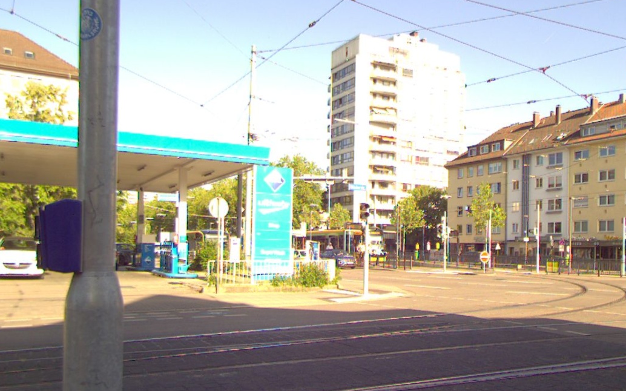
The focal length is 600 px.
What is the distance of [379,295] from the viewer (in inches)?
679

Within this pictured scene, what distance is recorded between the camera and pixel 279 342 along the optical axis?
26.2 feet

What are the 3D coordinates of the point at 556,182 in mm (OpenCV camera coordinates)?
(30161, -1545, 72443)

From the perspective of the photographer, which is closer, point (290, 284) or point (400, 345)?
point (400, 345)

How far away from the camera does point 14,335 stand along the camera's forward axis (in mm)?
8994

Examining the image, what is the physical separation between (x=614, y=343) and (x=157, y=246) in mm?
22715

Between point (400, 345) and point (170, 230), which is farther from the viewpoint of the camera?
point (170, 230)

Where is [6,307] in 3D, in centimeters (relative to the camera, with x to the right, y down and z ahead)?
(-680, 243, 1365)

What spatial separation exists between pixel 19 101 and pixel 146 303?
149 feet

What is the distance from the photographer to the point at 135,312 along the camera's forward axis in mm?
12885

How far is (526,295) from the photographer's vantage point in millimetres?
16949

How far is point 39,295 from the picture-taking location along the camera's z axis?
51.1 ft

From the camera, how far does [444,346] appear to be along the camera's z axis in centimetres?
792

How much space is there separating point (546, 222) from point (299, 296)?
214ft

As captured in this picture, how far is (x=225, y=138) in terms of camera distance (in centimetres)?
2380

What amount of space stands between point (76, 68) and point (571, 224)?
248 feet

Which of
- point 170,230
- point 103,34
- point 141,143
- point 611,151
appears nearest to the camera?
point 103,34

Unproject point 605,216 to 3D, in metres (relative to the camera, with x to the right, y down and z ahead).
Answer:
(33.48, 2.36, 66.17)

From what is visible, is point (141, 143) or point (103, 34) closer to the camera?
point (103, 34)

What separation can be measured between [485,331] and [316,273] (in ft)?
36.0

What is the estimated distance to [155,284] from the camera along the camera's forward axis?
63.6 ft

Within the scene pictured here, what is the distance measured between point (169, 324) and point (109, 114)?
885 cm

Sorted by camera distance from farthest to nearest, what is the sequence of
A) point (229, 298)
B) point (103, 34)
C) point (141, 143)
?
point (141, 143) → point (229, 298) → point (103, 34)
